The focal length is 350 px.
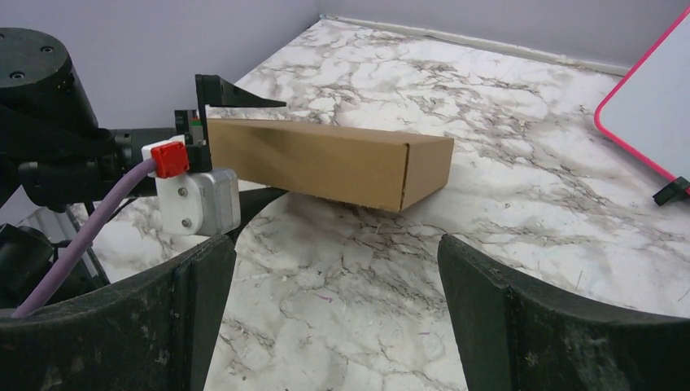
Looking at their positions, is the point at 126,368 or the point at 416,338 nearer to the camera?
the point at 126,368

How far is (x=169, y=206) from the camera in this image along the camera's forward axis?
0.228m

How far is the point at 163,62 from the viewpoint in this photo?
28.58 inches

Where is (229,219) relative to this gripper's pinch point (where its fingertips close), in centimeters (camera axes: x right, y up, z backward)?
(-7.7, 0.4, -9.7)

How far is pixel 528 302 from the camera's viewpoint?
76 mm

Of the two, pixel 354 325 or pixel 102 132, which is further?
pixel 354 325

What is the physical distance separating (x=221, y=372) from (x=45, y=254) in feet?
0.926

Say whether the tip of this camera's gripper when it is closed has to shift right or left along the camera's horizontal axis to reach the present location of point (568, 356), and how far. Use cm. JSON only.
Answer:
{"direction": "right", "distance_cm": 4.4}

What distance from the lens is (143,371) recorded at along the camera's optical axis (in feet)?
0.274

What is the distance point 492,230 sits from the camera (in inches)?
16.26

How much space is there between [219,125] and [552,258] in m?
0.393

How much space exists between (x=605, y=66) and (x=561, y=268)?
36.2 cm

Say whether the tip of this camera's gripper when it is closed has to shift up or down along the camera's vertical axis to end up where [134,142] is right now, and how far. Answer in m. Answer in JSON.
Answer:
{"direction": "up", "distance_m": 0.061}

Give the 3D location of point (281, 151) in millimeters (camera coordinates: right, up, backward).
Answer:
(-67, 47, -359)

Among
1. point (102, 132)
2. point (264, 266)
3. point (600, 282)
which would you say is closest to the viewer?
point (102, 132)

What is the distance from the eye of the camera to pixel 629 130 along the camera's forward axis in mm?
408

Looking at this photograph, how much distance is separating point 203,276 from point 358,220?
36.1 cm

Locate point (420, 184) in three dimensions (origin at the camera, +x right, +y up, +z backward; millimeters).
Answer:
(70, 13, -339)

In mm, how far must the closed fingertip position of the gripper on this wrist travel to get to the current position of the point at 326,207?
353

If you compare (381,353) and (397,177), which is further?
(381,353)

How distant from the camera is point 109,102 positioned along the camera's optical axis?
68.8 cm

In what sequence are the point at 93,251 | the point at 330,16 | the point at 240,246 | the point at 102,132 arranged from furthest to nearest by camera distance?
the point at 330,16 > the point at 93,251 > the point at 240,246 > the point at 102,132

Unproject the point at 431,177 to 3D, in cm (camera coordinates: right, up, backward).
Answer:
(9.0, 2.1, -37.5)

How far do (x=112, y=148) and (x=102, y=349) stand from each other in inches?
9.44

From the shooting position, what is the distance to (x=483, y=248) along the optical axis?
40.2 centimetres

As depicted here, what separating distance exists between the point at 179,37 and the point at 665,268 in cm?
86.3

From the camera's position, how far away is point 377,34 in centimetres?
76.9
